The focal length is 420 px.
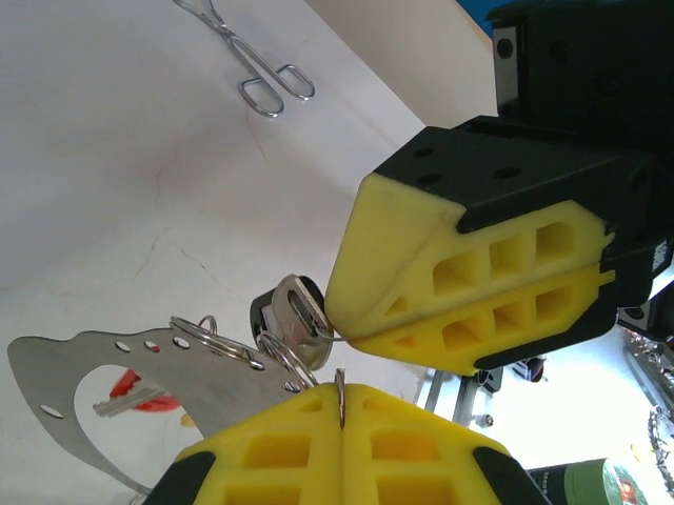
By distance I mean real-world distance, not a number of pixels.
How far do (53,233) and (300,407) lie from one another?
0.733ft

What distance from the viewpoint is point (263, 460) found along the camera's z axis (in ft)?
0.241

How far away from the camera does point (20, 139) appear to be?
0.251 m

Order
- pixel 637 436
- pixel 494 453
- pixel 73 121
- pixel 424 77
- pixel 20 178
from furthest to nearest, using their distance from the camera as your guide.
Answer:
pixel 424 77 → pixel 637 436 → pixel 73 121 → pixel 20 178 → pixel 494 453

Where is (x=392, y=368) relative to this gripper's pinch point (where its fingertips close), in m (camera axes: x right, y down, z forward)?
(0.043, 0.060, 0.241)

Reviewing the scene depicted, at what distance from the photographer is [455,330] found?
10.5 cm

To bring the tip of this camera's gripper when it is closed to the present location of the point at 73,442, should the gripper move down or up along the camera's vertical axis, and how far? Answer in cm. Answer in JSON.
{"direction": "down", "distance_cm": 4.9}

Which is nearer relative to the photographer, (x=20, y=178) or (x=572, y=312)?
(x=572, y=312)

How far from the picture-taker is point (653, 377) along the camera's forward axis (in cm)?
60.4

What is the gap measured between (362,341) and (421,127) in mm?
559

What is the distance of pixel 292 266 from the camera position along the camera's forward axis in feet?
1.072

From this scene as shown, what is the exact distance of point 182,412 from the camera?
0.747 ft

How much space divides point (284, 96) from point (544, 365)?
16.51 inches

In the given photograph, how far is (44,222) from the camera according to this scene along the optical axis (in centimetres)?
23.5

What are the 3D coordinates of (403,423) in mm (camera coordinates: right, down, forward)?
(12, 30, 73)

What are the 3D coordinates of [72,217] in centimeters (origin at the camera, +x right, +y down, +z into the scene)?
(-15.9, -2.1, 24.6)

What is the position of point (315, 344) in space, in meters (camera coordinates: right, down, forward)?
(-0.006, 0.023, 0.104)

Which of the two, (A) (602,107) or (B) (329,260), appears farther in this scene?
(B) (329,260)

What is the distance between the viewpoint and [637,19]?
3.36 inches

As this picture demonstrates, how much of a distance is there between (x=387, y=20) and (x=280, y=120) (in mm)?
328

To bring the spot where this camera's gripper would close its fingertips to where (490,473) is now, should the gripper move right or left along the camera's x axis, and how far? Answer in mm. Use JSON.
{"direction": "right", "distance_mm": 20}

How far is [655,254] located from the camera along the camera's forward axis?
10.1cm

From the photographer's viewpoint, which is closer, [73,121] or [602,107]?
[602,107]

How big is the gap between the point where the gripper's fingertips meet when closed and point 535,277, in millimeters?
52

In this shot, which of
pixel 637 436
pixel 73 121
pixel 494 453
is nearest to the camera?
pixel 494 453

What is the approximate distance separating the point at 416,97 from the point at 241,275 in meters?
0.491

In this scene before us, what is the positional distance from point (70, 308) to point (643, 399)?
70.2 cm
